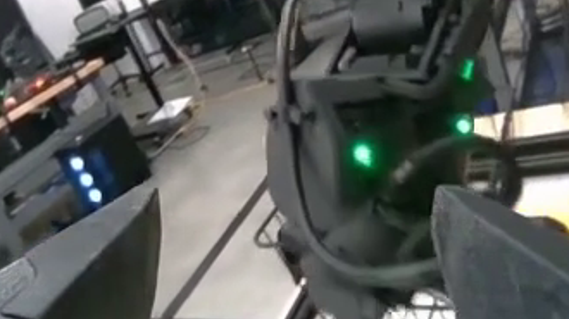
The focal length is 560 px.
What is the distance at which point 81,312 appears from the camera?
68mm

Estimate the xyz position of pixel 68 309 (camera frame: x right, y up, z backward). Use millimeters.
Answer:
(-25, -17, -64)

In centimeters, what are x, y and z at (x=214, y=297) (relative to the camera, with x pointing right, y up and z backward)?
(-27.4, -52.9, -218.4)

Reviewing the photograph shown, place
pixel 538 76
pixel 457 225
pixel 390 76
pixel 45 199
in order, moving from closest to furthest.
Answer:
1. pixel 457 225
2. pixel 390 76
3. pixel 538 76
4. pixel 45 199

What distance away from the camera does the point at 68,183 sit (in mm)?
3356

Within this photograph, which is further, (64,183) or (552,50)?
(64,183)

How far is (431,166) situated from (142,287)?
24.1 cm

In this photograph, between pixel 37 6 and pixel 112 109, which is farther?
pixel 37 6

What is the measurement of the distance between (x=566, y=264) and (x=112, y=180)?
3391 mm

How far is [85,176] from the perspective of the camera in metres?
3.267

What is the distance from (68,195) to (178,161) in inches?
28.26

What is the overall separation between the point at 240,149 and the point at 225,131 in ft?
1.417

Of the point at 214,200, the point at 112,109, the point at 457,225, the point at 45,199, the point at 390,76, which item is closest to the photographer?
the point at 457,225

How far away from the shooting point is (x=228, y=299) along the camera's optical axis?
214.0 cm

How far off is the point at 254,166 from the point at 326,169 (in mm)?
2807

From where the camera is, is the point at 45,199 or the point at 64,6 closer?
the point at 45,199

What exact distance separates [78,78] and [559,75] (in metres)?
2.672

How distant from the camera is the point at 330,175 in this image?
0.285 metres

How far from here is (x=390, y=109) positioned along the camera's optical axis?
0.995 ft

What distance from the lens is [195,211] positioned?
2.885 m

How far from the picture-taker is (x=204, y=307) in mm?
2153

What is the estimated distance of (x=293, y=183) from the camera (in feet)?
0.992

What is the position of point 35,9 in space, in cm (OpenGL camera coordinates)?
(-230.0, 137.9, -489.9)
